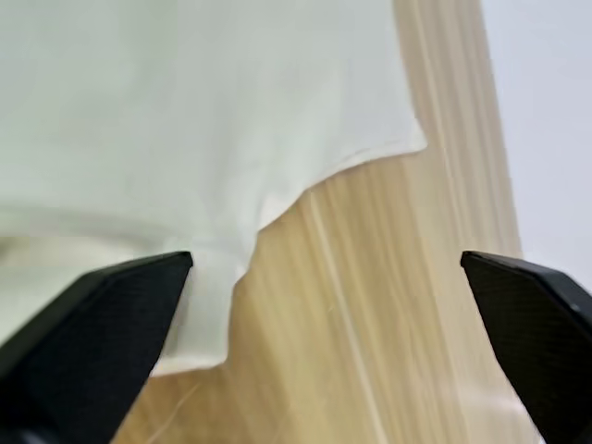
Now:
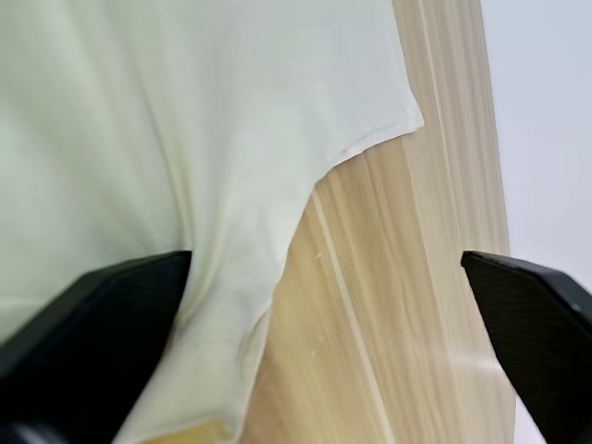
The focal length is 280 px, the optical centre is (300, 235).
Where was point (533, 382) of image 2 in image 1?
on the gripper
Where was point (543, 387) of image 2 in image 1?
on the gripper
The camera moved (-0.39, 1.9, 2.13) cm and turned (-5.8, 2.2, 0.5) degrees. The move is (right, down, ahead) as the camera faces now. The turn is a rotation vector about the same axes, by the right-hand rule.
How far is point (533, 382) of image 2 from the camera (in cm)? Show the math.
Match in image 1: it moves with the camera, so can't triangulate
Depth by eye ≈ 6.3 cm
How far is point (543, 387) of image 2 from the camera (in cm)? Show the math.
Match in image 1: it moves with the camera, so can't triangulate
Depth by eye ≈ 6.0 cm
